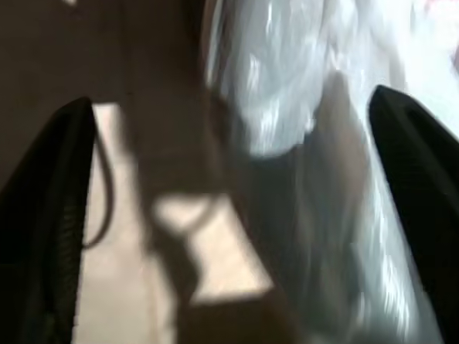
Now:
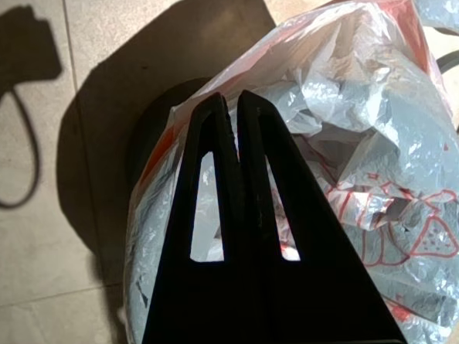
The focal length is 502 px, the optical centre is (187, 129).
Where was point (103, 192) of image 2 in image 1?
[143, 18]
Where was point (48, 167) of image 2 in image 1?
out of view
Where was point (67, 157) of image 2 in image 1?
out of view
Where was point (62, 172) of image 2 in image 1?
out of view
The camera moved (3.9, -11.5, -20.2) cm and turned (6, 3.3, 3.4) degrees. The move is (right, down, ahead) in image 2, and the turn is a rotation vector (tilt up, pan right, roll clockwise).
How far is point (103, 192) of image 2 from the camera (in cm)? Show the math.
In image 1: (143, 18)
Lens distortion: small
With the camera's turn undone = (143, 18) rotated by (-6, -3.3, -3.4) degrees = (110, 75)
Shift in y = 75 - 192 = -117 px
Pixels from centre = 75 - 129 = -54 px
Depth = (focal length · move down - pixels from centre · move ahead) / shift = (502 · (-11.5) - (-54) · (-20.2)) / (-117) = (-5773 - 1090.8) / (-117) = -6863.8 / (-117) = 58.7 cm
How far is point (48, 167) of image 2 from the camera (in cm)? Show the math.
In image 1: out of view, so can't triangulate
Depth ≈ 56.8 cm
